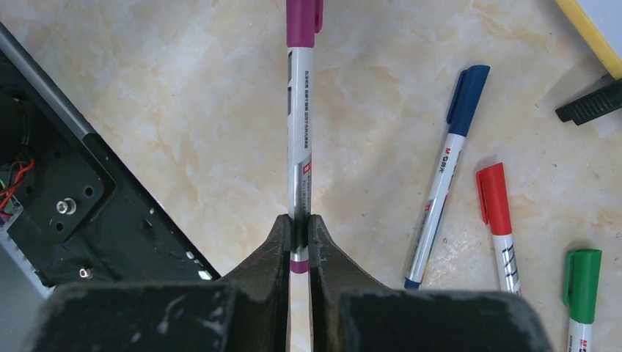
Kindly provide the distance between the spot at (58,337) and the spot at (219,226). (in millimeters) 205 mm
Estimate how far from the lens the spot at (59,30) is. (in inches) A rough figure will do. 10 in
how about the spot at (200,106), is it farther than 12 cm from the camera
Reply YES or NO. YES
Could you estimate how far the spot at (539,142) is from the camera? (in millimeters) 185 mm
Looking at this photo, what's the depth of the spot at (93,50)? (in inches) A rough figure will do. 10 in
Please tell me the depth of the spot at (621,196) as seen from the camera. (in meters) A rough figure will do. 0.18 m
